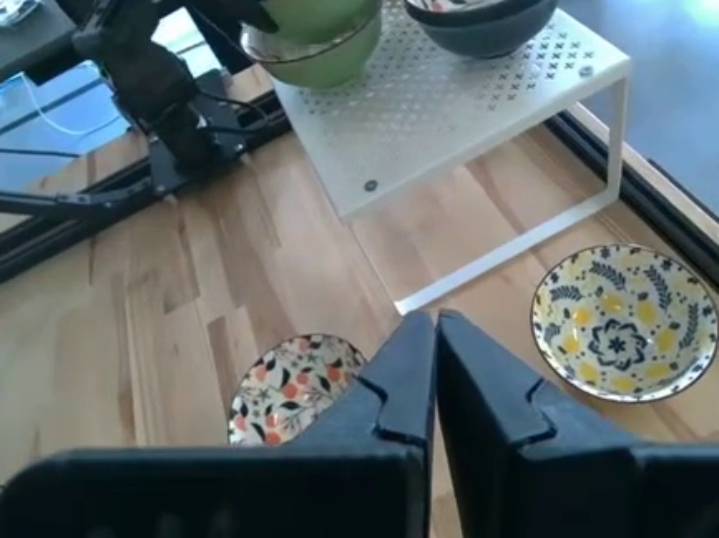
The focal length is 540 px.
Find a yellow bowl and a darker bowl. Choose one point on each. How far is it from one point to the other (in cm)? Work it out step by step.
Yellow bowl: at (626, 324), depth ≈ 41.0 cm
Darker bowl: at (489, 39), depth ≈ 36.4 cm
Gap across the image ≈ 23.1 cm
Depth gap = 41.0 - 36.4 = 4.6 cm
Total distance = √(gap across the image² + depth gap²) = √(23.1² + 4.6²) = 23.6 cm
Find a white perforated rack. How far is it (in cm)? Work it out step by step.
Position in the image: (434, 105)
Edges: (330, 195), (607, 43)
Span in the image = √((607 - 330)² + (195 - 43)²) = 316 px
Physical span ≈ 22.5 cm
Distance = focal length × physical span / span in the image = 540 × 22.5 / 316 = 38.4 cm
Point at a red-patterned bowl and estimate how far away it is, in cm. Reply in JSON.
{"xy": [298, 379], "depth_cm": 45.1}
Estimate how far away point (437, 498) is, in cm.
38.9
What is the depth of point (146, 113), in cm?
58.4
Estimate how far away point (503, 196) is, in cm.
53.0
